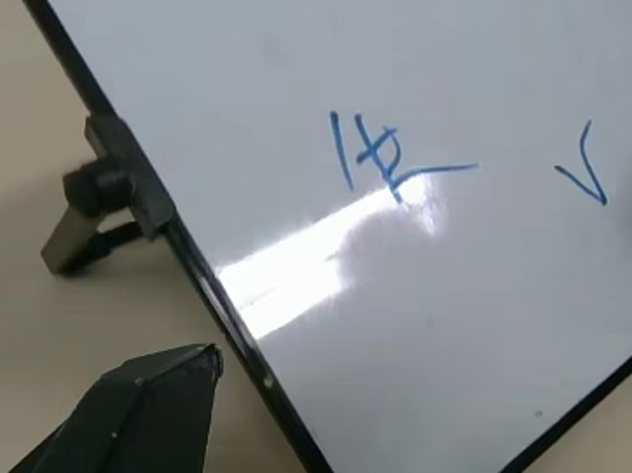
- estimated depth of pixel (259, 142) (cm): 19.8
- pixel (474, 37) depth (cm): 24.2
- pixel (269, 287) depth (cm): 18.4
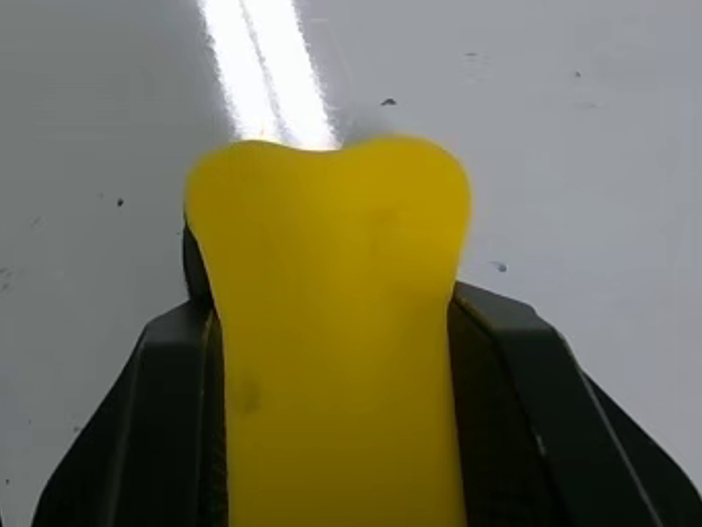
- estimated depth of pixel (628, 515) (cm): 6.5
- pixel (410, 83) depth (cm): 12.0
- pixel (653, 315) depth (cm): 12.0
